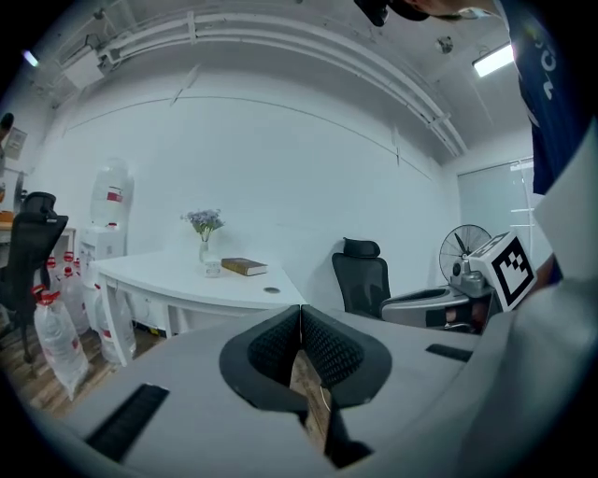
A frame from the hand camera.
Question: Is point [367, 153] nearer to the camera than point [324, 334], or the other way round?
A: point [367, 153]
B: point [324, 334]
Answer: B: point [324, 334]

Question: does point [361, 145] sit closer to the lens than point [174, 267] does
A: Yes
B: No
Answer: B: No

Question: Estimate how far from the lens point [397, 223] is.
A: 1.4 m
B: 0.7 m
C: 2.9 m
Answer: A: 1.4 m

Question: I'd like the distance from the camera to point [371, 162].
A: 1.3 m
B: 2.8 m
Answer: A: 1.3 m

Question: Now find how far point [371, 162] is from point [174, 267].
A: 9.8 m
B: 3.2 m
C: 5.6 m
D: 1.8 m
Answer: D: 1.8 m

Question: What distance separates point [323, 205] from the camera?
A: 4.7 m
B: 9.6 m
C: 2.4 m
D: 1.2 m
Answer: D: 1.2 m

